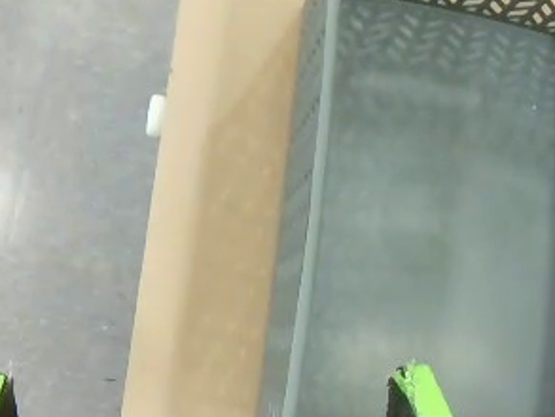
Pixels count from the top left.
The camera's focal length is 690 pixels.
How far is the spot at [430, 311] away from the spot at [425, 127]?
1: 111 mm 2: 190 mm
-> 1: 111 mm
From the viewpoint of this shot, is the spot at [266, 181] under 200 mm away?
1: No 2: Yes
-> 1: No
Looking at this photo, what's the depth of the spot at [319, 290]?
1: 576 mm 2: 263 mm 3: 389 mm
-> 3: 389 mm
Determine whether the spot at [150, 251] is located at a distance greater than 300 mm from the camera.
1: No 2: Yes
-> 2: Yes
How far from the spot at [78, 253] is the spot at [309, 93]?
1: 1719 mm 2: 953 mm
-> 2: 953 mm
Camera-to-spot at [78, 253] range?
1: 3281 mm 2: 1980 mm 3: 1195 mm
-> 3: 1195 mm
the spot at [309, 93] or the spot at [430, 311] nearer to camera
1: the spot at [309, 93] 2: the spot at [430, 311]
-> 1: the spot at [309, 93]
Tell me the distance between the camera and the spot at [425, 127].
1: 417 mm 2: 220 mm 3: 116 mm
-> 1: 417 mm
